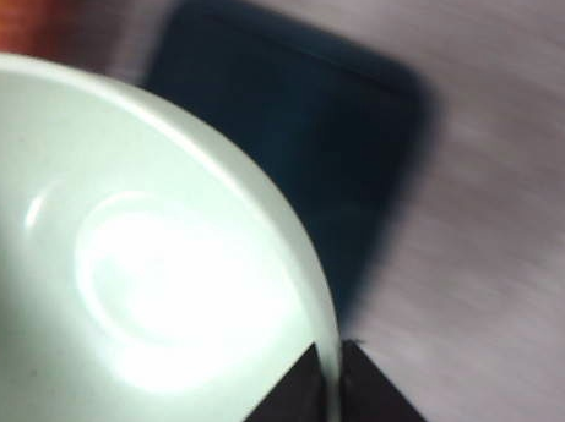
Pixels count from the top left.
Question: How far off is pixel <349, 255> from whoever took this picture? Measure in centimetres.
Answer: 27.6 cm.

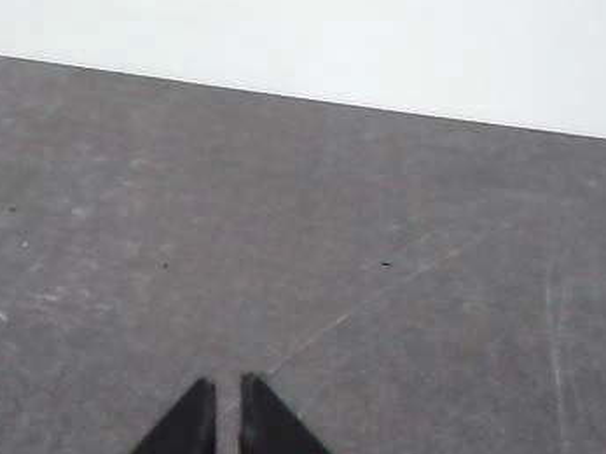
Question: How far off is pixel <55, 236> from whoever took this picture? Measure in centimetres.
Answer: 44.1 cm.

